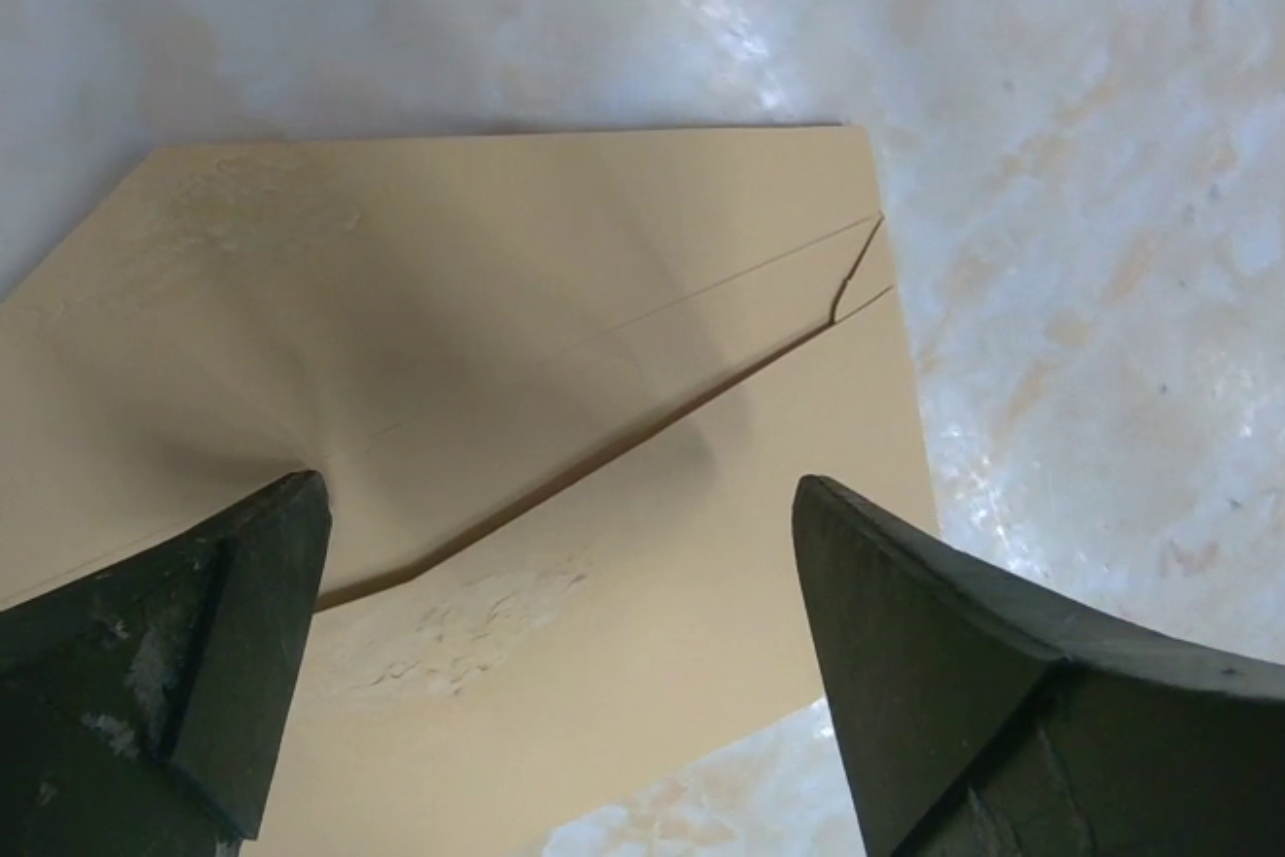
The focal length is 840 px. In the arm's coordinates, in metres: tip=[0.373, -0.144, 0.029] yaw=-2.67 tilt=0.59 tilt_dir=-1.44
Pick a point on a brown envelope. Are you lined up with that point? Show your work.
Brown envelope: pixel (555, 331)
Spot straight below the gripper: (540, 473)
Error right in the picture ≈ 0.002 m
Error up in the picture ≈ 0.028 m
Picture right, in the arm's axes = (cos(yaw), sin(yaw)) = (cos(-2.67), sin(-2.67)) = (-0.891, -0.454)
Picture up, in the arm's axes = (-sin(yaw), cos(yaw)) = (0.454, -0.891)
Move = error right × picture right + error up × picture up = 0.002 × (-0.891, -0.454) + 0.028 × (0.454, -0.891) = (0.011, -0.026) m
New position = tip + move = (0.373, -0.144) + (0.011, -0.026) = (0.384, -0.170) m
Distance to move = √(0.011² + (-0.026)²) = 0.028 m
Lined up (within 0.02 m)? 0.028 ≥ 0.02, so no
